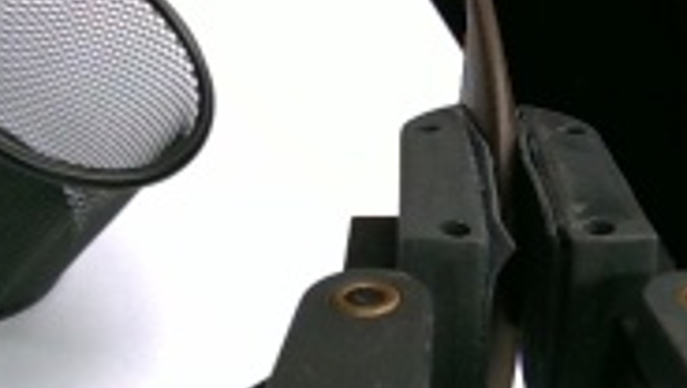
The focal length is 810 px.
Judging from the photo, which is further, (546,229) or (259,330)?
(259,330)

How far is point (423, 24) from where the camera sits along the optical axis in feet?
1.974

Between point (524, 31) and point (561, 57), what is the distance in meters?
0.081

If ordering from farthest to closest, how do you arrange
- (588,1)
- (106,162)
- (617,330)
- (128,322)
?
(588,1), (128,322), (106,162), (617,330)

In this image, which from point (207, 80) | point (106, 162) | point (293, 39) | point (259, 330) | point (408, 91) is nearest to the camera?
point (207, 80)

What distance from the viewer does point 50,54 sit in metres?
0.281

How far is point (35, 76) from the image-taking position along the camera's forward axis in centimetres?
28.7

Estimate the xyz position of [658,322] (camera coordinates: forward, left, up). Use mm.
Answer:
(70, -28, -12)

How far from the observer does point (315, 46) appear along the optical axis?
49.5cm

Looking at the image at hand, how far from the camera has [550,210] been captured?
89 mm

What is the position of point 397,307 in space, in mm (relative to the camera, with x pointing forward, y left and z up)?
(74, -5, -10)

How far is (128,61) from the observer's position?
277mm

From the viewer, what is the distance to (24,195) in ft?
0.737

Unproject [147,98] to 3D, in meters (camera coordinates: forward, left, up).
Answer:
(0.275, 0.063, 0.031)

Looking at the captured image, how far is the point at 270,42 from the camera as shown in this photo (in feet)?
1.538

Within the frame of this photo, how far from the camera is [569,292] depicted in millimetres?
83

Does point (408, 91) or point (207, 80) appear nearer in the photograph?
point (207, 80)

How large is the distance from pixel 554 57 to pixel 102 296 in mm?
1084

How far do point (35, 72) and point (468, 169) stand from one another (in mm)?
226

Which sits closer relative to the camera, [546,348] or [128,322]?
[546,348]

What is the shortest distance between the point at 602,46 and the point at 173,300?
103.7 centimetres

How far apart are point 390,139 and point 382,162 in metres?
0.024

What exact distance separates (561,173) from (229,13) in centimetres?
38.4
